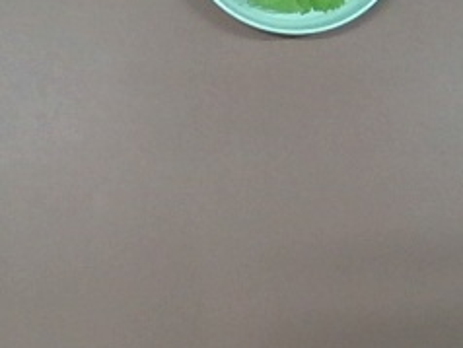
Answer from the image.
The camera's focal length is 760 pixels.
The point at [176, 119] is 0.0 cm above the table.
